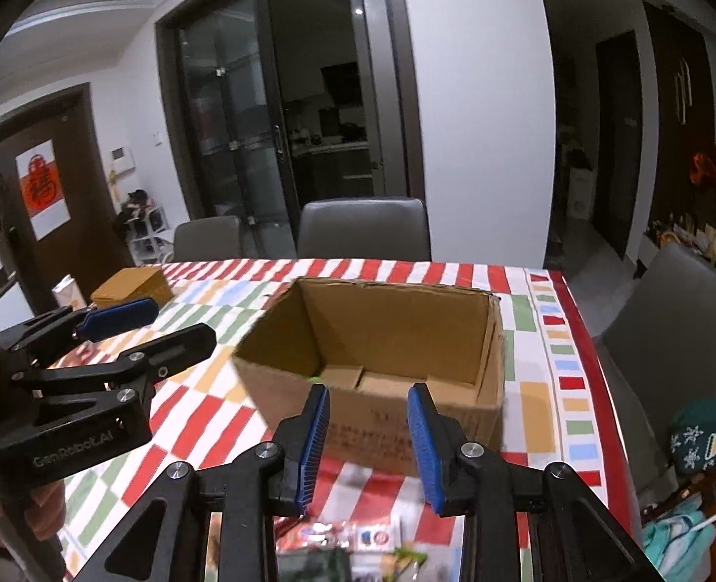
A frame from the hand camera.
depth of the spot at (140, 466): 298 millimetres
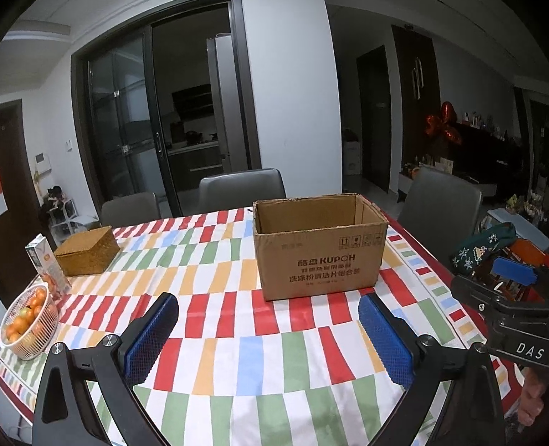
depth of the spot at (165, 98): 2879 millimetres
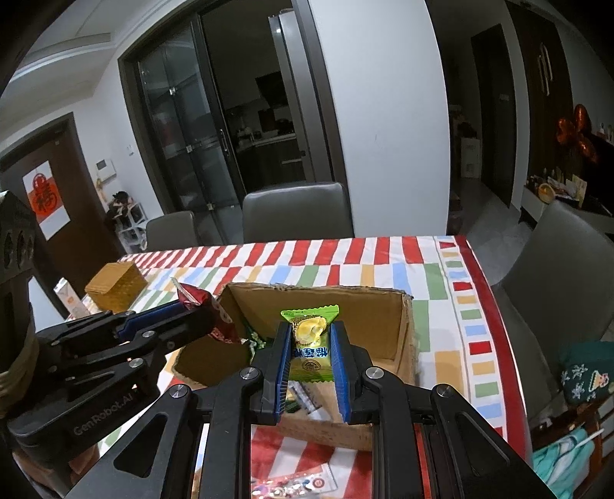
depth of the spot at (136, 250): 1805 millimetres
